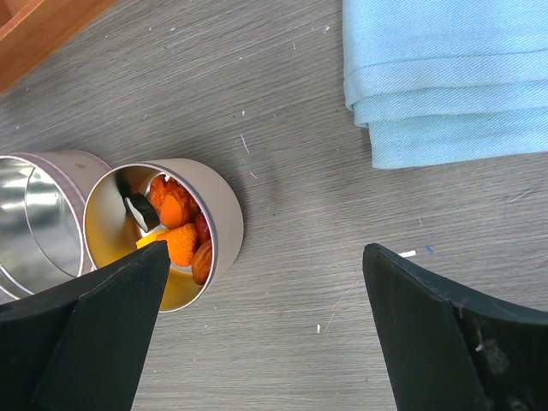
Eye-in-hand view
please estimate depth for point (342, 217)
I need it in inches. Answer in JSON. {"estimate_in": 10.5}
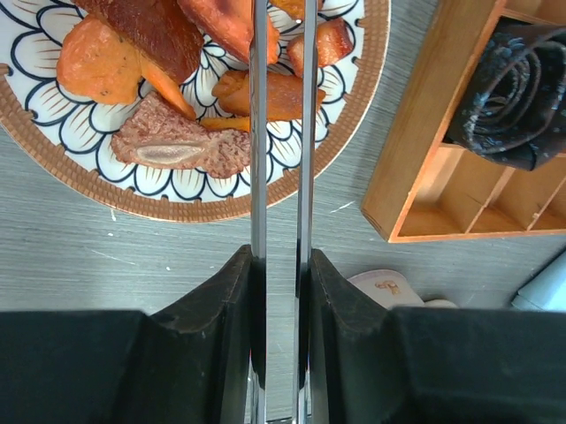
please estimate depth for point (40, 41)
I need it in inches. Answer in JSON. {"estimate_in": 6.5}
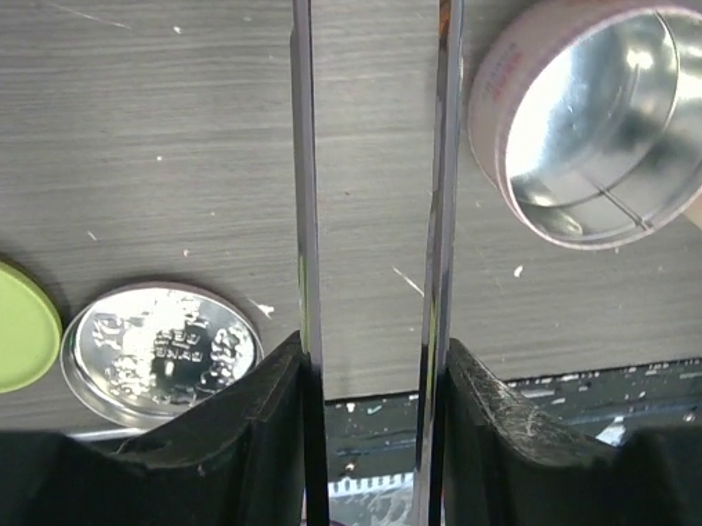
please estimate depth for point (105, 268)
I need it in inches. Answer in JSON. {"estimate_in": 14.2}
